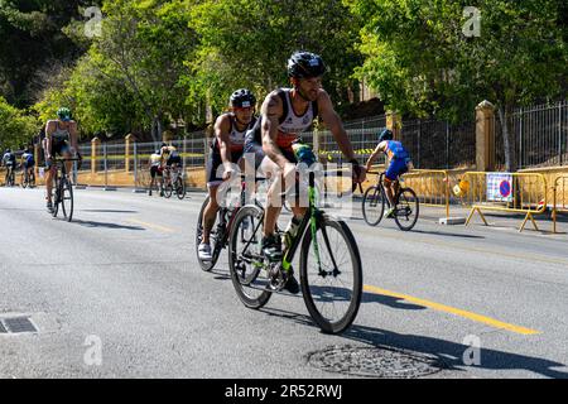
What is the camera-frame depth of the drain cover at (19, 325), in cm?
617.2
